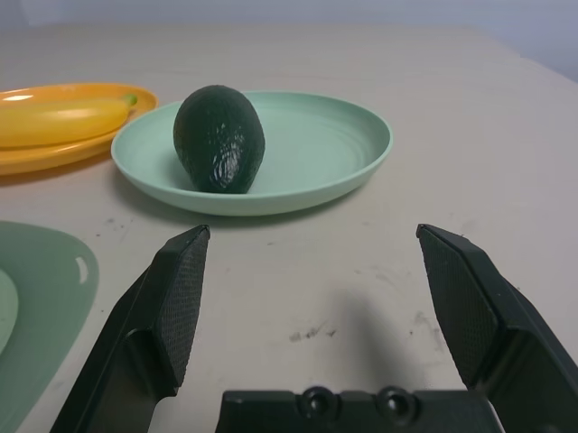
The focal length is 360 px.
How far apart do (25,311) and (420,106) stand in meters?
0.371

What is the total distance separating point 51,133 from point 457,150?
1.083 feet

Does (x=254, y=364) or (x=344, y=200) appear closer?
(x=254, y=364)

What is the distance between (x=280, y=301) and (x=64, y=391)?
3.47 inches

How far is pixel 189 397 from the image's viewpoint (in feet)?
0.412

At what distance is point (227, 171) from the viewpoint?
200mm

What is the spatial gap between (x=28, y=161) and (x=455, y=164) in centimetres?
30.6

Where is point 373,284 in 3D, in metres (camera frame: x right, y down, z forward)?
(0.043, 0.033, 0.171)

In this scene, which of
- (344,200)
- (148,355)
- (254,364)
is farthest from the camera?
(344,200)

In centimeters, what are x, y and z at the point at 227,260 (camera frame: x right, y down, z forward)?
(-2.9, 2.3, 18.3)

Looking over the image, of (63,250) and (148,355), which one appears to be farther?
(63,250)

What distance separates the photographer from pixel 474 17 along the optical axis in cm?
75.2

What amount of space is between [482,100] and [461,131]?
10.7cm

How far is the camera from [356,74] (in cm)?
47.6

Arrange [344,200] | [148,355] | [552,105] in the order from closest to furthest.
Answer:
1. [148,355]
2. [344,200]
3. [552,105]

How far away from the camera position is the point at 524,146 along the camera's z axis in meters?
0.297

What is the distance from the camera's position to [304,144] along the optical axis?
0.285m

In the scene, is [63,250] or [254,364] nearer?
[254,364]

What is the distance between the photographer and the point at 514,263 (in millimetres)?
184

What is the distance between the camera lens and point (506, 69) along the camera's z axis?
50.4 centimetres

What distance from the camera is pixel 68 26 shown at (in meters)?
0.796

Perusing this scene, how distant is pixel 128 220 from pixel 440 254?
171 millimetres

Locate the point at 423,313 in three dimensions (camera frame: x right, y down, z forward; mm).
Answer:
(62, 43, 157)
